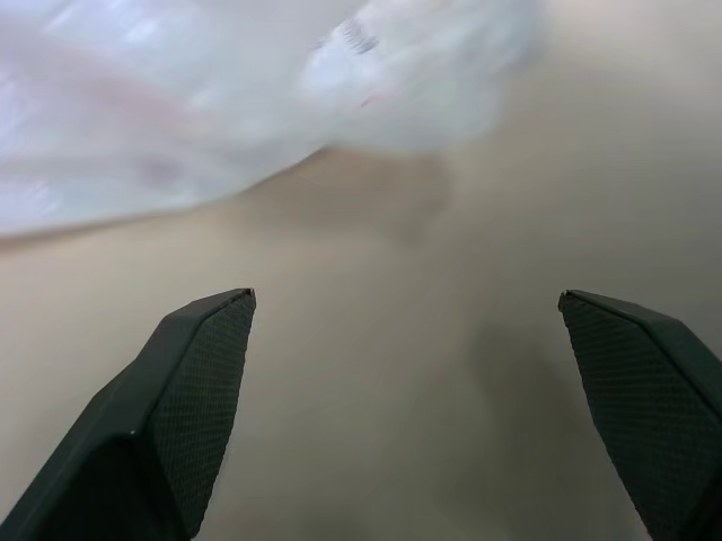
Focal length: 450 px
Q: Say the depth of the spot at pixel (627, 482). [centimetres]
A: ~7.5 centimetres.
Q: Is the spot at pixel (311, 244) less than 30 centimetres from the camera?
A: Yes.
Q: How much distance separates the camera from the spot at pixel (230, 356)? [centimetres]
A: ~8.3 centimetres.
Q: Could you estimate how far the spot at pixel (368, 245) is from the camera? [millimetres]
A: ~124 millimetres.
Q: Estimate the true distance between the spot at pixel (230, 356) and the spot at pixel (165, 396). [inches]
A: ~0.9 inches.
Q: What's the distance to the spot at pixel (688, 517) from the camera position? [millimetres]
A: ~63 millimetres.
